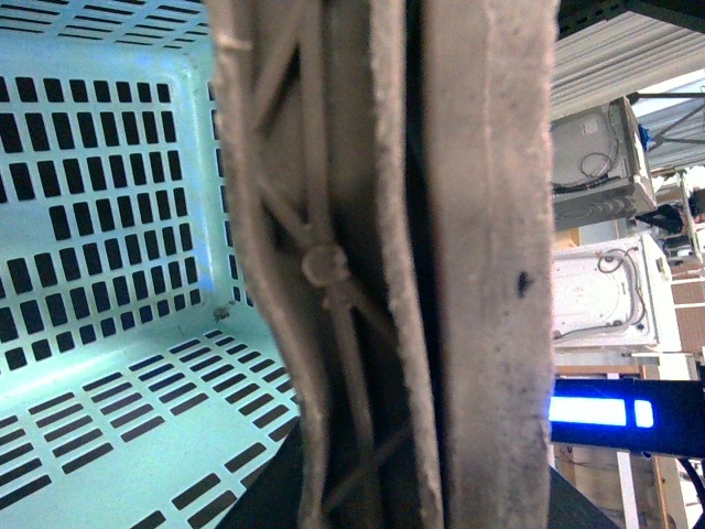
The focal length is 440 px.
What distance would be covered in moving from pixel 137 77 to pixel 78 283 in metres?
0.135

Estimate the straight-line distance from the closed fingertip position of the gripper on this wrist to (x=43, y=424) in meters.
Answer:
0.244

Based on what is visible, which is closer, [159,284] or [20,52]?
[20,52]

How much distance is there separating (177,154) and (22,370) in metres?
0.166

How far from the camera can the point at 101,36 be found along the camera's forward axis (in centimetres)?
24.3

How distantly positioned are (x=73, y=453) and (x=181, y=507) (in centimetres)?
8.0

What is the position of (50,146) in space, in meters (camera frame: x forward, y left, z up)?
(0.254, 0.176, 0.072)

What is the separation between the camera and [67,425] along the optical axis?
0.243m

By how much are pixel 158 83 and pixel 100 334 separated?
6.58 inches

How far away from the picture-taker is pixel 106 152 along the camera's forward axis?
275mm

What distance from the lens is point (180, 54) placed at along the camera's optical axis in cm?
28.7

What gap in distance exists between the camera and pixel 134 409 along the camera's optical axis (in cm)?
23.9

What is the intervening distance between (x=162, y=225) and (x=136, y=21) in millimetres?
124

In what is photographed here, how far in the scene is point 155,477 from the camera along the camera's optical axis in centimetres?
20.0

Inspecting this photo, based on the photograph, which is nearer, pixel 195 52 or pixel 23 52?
pixel 23 52

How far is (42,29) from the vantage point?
0.225 metres

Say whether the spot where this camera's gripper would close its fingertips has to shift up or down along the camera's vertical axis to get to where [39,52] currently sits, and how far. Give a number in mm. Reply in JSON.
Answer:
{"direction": "up", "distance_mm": 140}

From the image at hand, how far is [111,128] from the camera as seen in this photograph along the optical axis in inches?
10.78

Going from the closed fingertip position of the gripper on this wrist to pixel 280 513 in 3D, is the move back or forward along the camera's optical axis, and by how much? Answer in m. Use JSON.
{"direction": "back", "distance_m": 0.046}

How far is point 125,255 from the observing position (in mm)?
286

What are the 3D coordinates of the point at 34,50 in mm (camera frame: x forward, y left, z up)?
(237, 172, 119)

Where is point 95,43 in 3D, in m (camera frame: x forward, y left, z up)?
(0.251, 0.148, 0.130)

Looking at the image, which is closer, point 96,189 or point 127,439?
point 127,439

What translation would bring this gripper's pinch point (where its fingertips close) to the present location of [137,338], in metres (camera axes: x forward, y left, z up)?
(0.176, 0.145, -0.022)

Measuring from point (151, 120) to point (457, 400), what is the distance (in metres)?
0.299
